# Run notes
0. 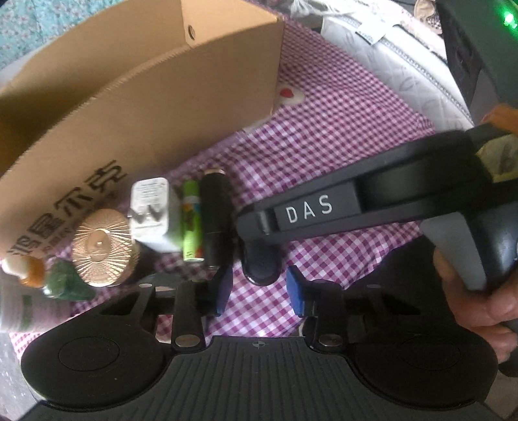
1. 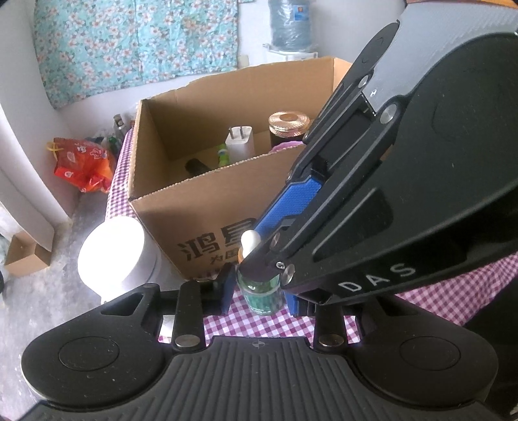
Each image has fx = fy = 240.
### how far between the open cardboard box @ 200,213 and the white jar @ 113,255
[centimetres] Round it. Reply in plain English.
From the open cardboard box @ 200,213 to the white jar @ 113,255 it is 7 cm.

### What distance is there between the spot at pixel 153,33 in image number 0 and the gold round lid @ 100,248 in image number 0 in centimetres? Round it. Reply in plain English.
From the spot at pixel 153,33 in image number 0 to the gold round lid @ 100,248 in image number 0 it is 28 cm.

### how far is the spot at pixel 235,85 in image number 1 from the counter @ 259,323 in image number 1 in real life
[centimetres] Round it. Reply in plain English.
The counter @ 259,323 in image number 1 and the spot at pixel 235,85 in image number 1 are 29 cm apart.

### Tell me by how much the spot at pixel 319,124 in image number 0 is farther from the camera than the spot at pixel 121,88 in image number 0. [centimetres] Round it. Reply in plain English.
Behind the spot at pixel 121,88 in image number 0, at a greater camera distance, sits the spot at pixel 319,124 in image number 0, by 12 cm.

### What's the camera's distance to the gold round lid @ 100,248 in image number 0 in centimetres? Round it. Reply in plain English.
Looking through the camera, the gold round lid @ 100,248 in image number 0 is about 14 cm away.

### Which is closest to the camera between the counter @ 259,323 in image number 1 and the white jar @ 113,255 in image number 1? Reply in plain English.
The counter @ 259,323 in image number 1 and the white jar @ 113,255 in image number 1 differ in depth, and the closer of them is the white jar.

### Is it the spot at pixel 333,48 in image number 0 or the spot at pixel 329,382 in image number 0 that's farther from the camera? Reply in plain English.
Of the spot at pixel 333,48 in image number 0 and the spot at pixel 329,382 in image number 0, the more distant from the viewpoint is the spot at pixel 333,48 in image number 0.

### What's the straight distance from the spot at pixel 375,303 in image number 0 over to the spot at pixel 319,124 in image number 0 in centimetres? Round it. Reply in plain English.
The real-world distance between the spot at pixel 375,303 in image number 0 and the spot at pixel 319,124 in image number 0 is approximately 20 cm.

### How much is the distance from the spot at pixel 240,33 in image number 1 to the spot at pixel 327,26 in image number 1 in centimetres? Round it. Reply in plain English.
The distance of the spot at pixel 240,33 in image number 1 from the spot at pixel 327,26 in image number 1 is about 60 cm.

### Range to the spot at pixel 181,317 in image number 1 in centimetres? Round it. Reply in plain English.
The distance between the lens and the spot at pixel 181,317 in image number 1 is 7 cm.

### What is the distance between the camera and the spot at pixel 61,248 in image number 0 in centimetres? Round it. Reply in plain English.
The camera depth at the spot at pixel 61,248 in image number 0 is 18 cm.

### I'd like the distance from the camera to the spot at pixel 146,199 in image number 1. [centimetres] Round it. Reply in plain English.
From the lens, the spot at pixel 146,199 in image number 1 is about 14 cm away.

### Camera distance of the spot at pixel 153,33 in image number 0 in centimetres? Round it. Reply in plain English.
The depth of the spot at pixel 153,33 in image number 0 is 23 cm.

